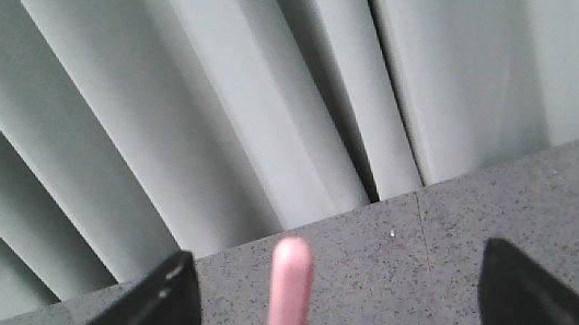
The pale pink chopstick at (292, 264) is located 22mm from the end effector's fingertips.
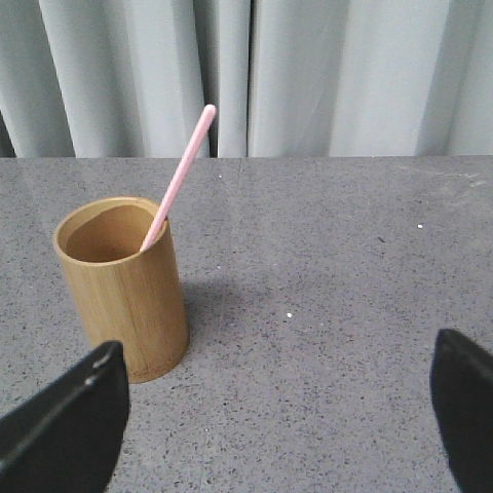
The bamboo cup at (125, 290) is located 255mm from the end effector's fingertips.
